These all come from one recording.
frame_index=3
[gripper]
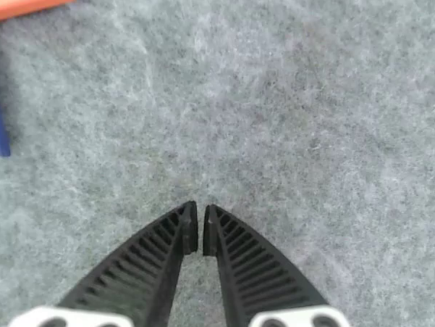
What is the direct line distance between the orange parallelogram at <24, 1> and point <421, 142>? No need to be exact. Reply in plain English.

Point <421, 142> lies at a distance from the orange parallelogram at <24, 1> of about 7 inches.

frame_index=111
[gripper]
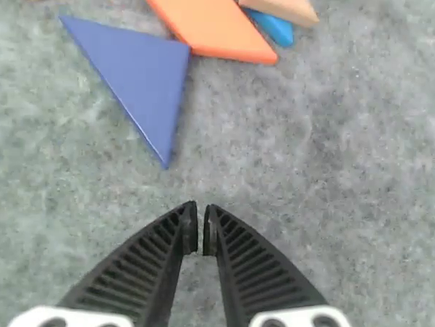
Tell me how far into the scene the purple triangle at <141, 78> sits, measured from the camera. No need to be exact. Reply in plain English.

Looking through the camera, the purple triangle at <141, 78> is about 5 inches away.

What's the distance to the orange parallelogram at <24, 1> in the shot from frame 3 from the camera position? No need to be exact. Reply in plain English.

The orange parallelogram at <24, 1> in the shot from frame 3 has a depth from the camera of 4 inches.

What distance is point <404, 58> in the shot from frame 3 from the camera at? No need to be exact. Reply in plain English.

Point <404, 58> in the shot from frame 3 appears at a camera distance of 6 inches.

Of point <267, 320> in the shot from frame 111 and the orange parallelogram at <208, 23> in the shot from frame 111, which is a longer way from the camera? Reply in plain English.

In terms of distance to the camera, between point <267, 320> in the shot from frame 111 and the orange parallelogram at <208, 23> in the shot from frame 111 the larger belongs to the orange parallelogram at <208, 23> in the shot from frame 111.

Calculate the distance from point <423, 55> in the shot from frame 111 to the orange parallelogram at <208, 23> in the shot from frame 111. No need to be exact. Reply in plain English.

As the crow flies, point <423, 55> in the shot from frame 111 to the orange parallelogram at <208, 23> in the shot from frame 111 is 4 inches.

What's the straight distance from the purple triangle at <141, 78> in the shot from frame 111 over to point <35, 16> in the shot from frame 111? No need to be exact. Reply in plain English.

distance from the purple triangle at <141, 78> in the shot from frame 111 to point <35, 16> in the shot from frame 111 is roughly 2 inches

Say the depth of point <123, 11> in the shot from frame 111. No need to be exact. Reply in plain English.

Measured from the camera, point <123, 11> in the shot from frame 111 is 5 inches away.

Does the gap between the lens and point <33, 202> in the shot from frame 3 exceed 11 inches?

No

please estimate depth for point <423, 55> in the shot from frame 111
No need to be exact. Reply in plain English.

Looking through the camera, point <423, 55> in the shot from frame 111 is about 6 inches away.

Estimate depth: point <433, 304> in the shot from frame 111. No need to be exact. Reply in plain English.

Seen from the camera, point <433, 304> in the shot from frame 111 lies at a depth of 6 inches.

